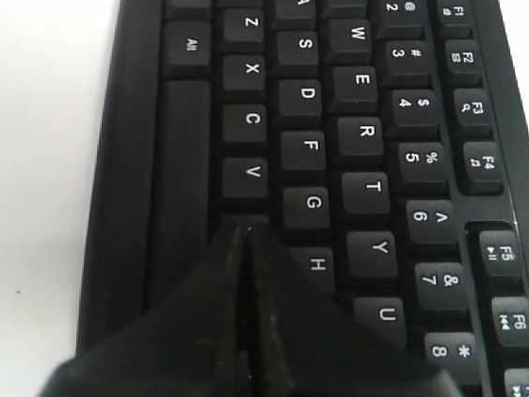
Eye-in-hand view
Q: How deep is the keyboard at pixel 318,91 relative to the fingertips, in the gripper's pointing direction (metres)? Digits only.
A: 0.053
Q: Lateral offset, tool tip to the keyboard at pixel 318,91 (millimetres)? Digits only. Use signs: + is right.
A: 26
